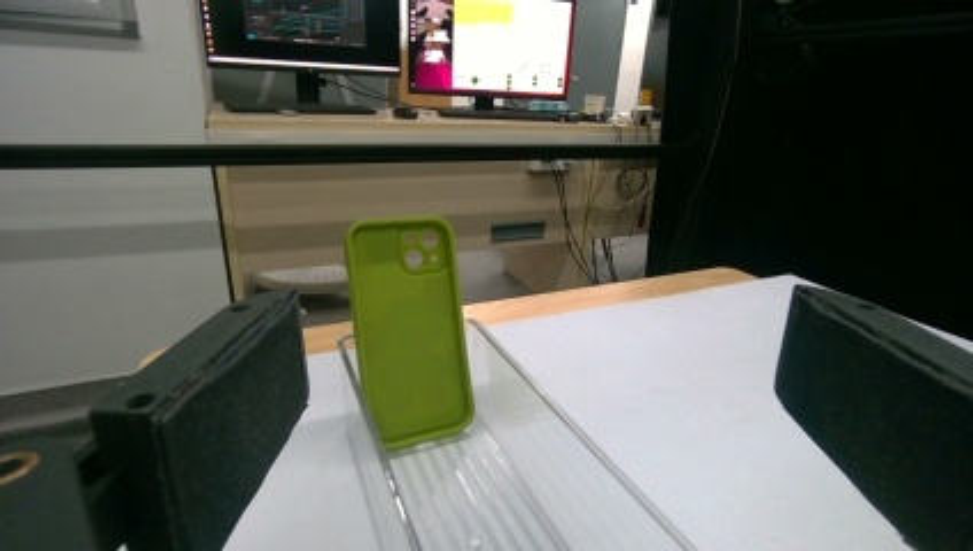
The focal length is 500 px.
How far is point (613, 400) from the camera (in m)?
0.405
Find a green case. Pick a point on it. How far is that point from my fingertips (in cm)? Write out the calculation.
Where the fingertips would meet: at (530, 307), depth: about 11.4 cm
Green case: at (400, 251), depth: about 34.6 cm
Forward = object depth - fingertip depth = 34.6 - 11.4 = 23.2 cm
Right of the fingertips: about -7.0 cm
Down from the fingertips: about -2.4 cm
Straight-line distance = sqrt(forward^2 + right^2 + down^2) = sqrt(23.2^2 + (-7.0)^2 + (-2.4)^2) = 24.4 cm
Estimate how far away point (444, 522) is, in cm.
28.4
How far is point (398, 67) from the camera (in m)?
1.761
